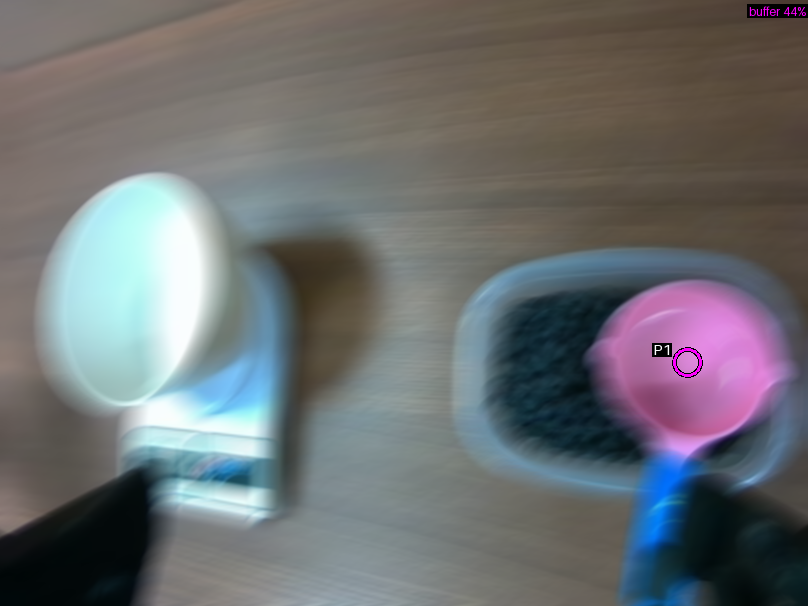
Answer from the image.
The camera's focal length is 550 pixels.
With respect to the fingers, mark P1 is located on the right.
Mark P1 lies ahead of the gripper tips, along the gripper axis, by 168 millimetres.
